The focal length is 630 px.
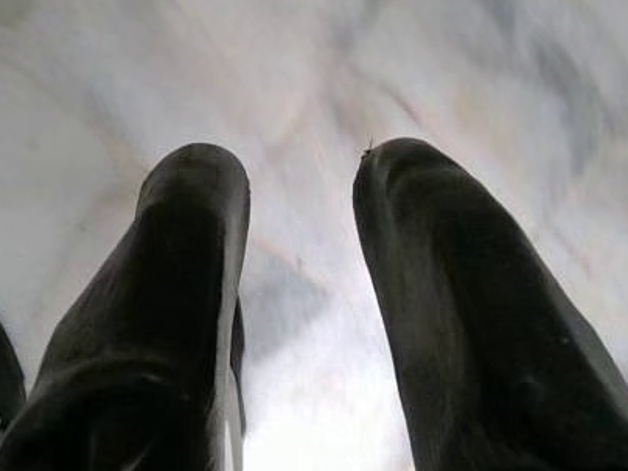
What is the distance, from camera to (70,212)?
0.638 metres

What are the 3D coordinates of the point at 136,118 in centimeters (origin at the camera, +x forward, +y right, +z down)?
(64.2, -18.2, -11.9)

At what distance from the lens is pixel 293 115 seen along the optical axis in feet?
2.174

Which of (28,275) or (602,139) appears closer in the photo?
(28,275)

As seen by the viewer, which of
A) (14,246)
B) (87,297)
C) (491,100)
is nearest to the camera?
(87,297)

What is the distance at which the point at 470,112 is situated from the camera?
695 mm

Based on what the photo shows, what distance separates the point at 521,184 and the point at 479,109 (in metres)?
0.095

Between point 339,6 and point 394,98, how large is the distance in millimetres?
110

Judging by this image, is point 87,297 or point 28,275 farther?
point 28,275

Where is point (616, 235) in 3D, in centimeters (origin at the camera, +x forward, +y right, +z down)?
(72.8, 34.3, 0.0)

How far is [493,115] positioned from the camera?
0.699 m

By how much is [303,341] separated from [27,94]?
1.252ft

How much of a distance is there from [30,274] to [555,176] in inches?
22.66

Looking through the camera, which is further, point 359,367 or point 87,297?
point 359,367

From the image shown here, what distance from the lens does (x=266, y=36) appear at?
0.649 meters

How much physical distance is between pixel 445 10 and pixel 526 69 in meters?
0.109

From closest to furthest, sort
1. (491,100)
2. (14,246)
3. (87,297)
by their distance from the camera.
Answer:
(87,297) < (14,246) < (491,100)

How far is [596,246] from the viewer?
0.727 metres

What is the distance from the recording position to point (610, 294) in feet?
2.408

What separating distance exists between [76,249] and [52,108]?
0.145 m

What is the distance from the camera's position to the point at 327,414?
689 millimetres

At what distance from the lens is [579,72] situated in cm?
69.5

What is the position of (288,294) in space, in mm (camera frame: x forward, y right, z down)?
(677, -28, 63)
